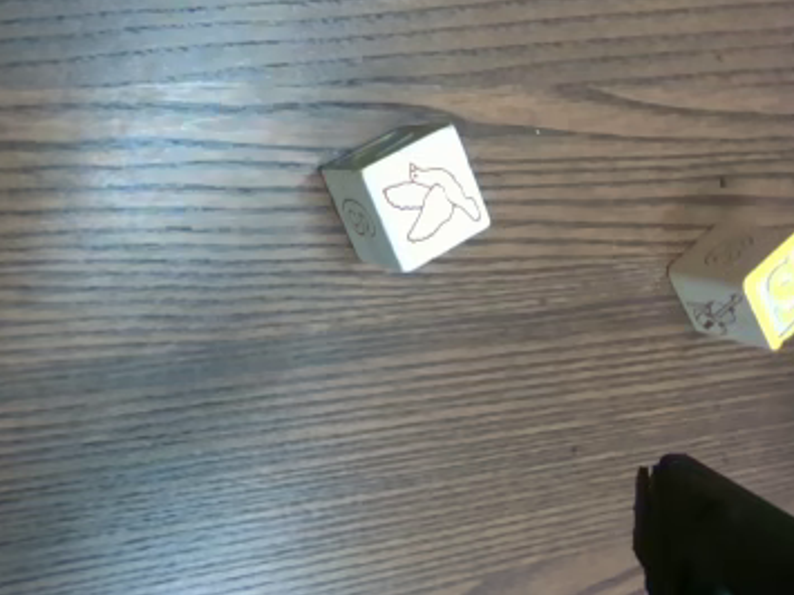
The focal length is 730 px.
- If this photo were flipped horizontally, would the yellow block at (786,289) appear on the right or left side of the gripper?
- left
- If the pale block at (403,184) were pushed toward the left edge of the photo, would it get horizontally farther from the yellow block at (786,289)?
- yes
